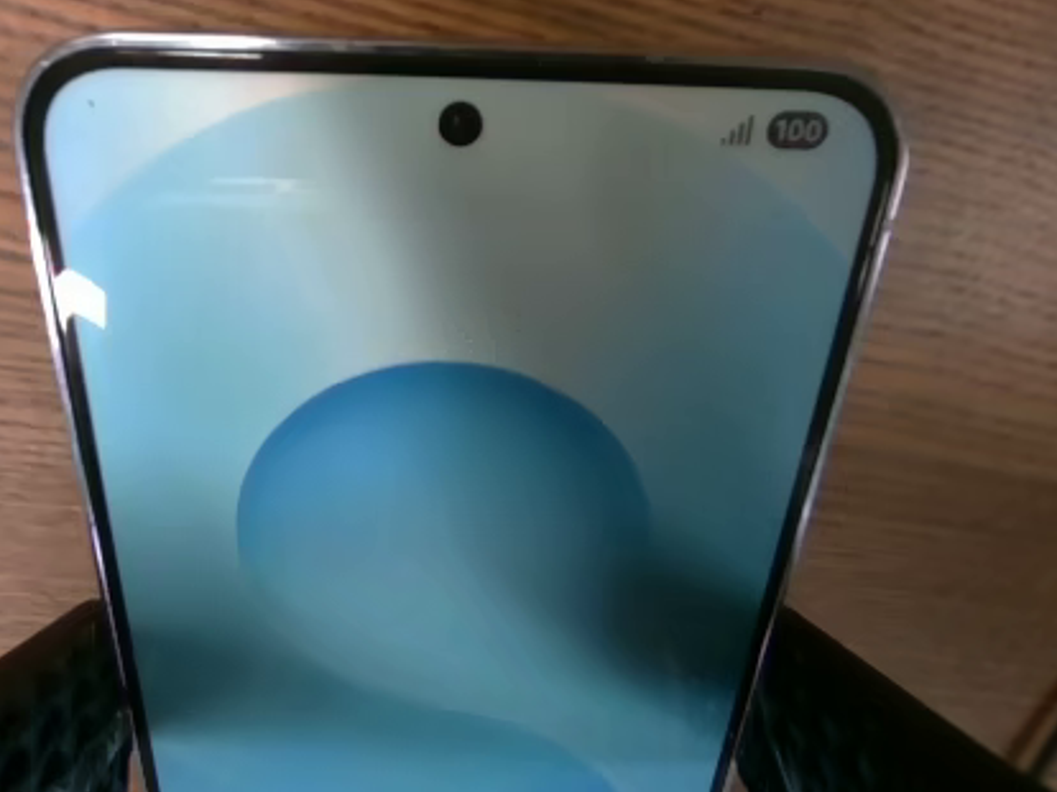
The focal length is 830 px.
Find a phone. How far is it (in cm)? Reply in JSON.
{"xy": [458, 284], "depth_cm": 7.0}
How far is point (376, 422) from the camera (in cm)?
7.6
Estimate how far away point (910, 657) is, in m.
0.174
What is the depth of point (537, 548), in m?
0.082
